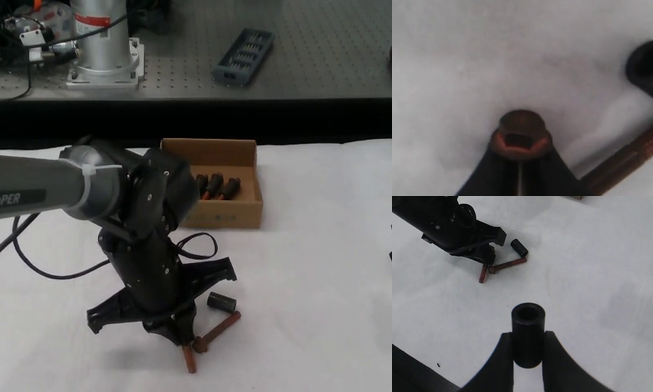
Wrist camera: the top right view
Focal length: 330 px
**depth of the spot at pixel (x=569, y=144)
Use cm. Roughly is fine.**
Close to 12 centimeters.

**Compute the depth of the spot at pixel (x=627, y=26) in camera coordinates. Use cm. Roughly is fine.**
The depth is 10 centimeters.

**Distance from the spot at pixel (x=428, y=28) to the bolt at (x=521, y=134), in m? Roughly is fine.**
I get 0.04 meters.

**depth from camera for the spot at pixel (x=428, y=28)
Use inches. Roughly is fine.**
3 inches, roughly.

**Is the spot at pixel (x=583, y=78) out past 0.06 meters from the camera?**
yes

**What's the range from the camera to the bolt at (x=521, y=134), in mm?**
I'd estimate 100 millimeters.

